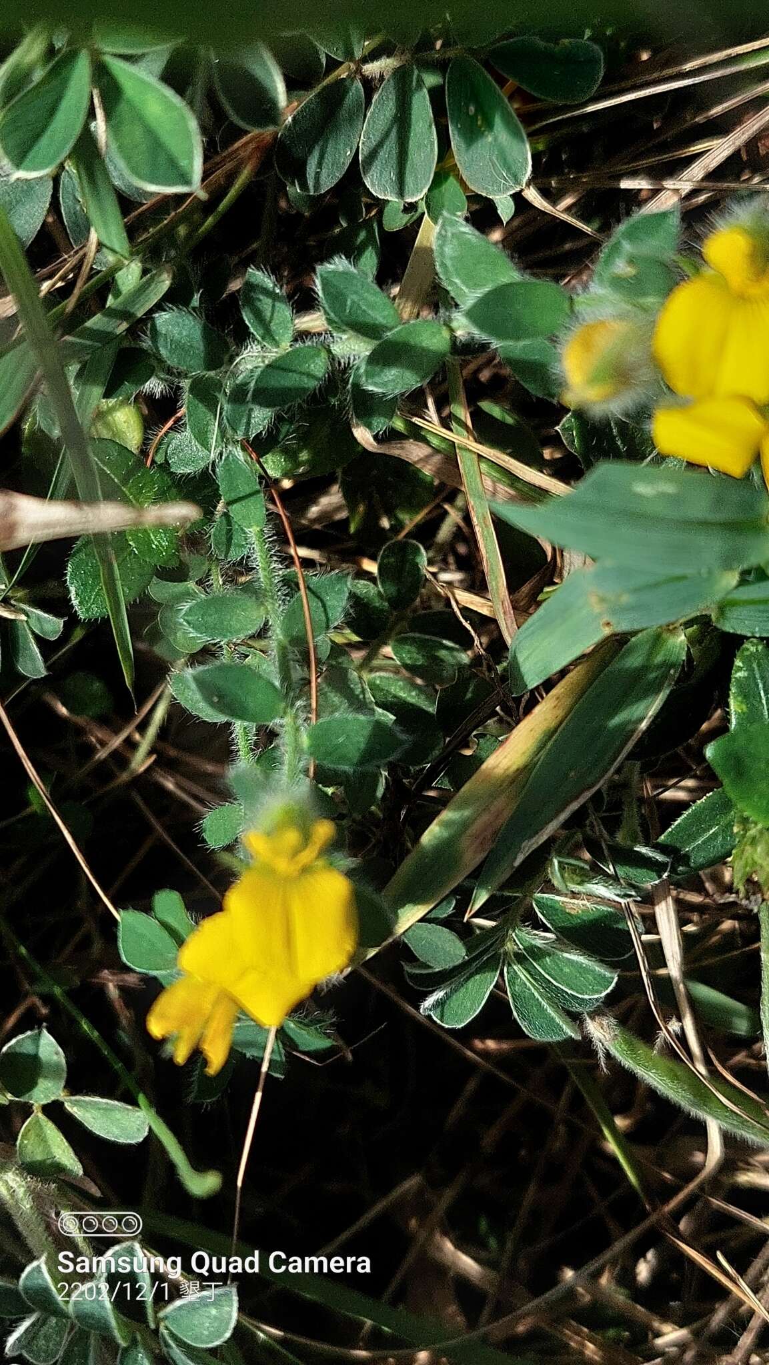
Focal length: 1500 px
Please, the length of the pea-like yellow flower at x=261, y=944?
0.6 in
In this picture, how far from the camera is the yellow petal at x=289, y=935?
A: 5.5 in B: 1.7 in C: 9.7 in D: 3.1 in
D: 3.1 in
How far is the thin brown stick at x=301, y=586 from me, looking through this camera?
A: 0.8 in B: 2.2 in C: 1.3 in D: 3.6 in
D: 3.6 in
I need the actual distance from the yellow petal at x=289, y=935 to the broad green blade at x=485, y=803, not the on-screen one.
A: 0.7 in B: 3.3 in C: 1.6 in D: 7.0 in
A: 0.7 in
